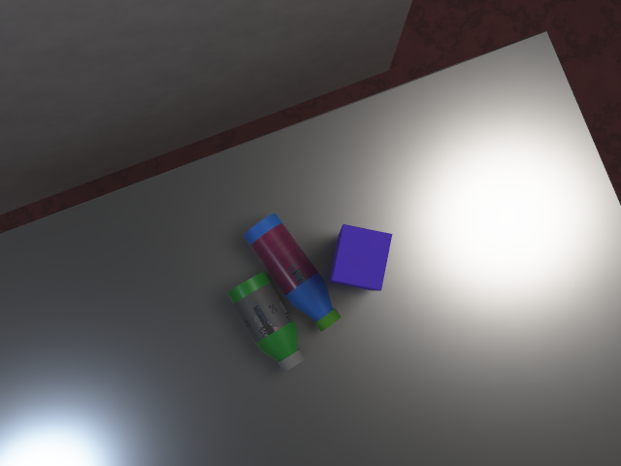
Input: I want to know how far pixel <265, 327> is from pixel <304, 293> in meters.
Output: 0.059 meters
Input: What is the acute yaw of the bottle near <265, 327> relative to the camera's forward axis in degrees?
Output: 27 deg
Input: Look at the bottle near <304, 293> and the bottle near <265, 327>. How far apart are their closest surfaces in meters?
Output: 0.004 meters
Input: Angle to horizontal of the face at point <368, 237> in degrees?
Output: 0 deg
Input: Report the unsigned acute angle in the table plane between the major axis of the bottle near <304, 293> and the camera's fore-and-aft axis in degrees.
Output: 32 deg
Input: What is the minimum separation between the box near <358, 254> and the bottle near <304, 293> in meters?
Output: 0.004 meters
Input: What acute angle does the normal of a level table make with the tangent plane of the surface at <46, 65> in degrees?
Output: 0 deg
